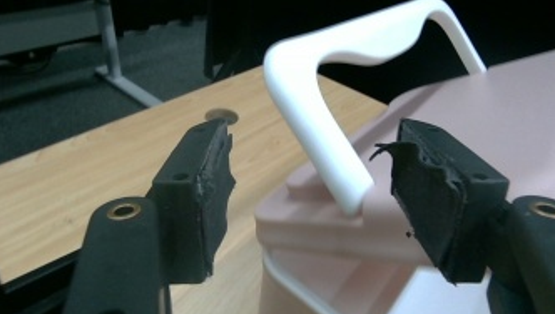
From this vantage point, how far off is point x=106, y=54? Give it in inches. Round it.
68 in
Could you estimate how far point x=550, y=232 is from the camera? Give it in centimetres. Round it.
6 cm
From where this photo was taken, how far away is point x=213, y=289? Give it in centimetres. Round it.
32 cm
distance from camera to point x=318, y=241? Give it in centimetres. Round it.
16 cm
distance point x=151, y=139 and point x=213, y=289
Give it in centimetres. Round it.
24 cm
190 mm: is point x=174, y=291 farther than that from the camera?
Yes
